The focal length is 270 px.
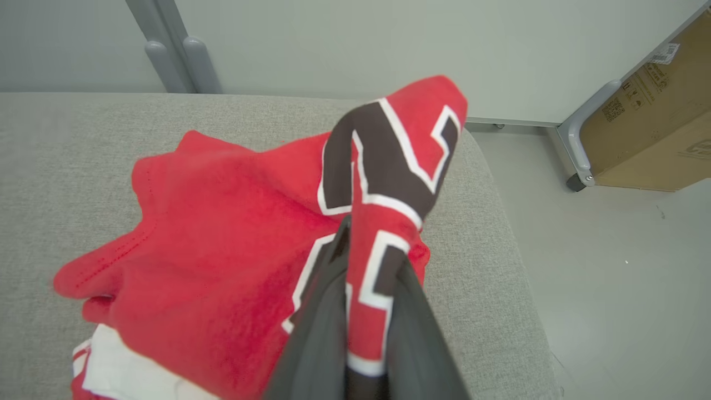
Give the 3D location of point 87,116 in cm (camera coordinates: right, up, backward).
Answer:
(-23.4, 7.1, -22.9)

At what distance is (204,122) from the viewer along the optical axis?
0.246 m

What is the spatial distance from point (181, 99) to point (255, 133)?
90 millimetres

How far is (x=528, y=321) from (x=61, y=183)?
0.375 metres

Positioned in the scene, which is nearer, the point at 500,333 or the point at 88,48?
the point at 500,333

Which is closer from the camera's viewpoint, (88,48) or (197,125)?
(197,125)

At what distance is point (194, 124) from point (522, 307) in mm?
322

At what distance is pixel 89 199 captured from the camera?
19.2 centimetres

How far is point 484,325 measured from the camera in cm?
21.4

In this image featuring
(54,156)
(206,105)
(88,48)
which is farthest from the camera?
(88,48)

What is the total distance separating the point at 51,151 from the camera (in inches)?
8.00

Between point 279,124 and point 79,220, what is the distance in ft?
0.551

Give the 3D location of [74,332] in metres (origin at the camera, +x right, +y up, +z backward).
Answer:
(-0.173, -0.083, -0.158)

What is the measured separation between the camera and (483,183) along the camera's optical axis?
0.928 ft

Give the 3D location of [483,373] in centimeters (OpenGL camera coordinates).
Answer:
(9.5, -13.1, -20.0)

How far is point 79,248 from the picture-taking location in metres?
0.177

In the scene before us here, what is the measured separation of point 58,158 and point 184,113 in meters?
0.099

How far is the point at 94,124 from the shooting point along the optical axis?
8.86 inches

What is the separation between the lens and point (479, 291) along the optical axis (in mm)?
226

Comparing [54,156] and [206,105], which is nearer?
[54,156]

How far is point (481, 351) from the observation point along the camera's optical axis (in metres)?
0.205

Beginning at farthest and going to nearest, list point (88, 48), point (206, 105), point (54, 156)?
point (88, 48), point (206, 105), point (54, 156)
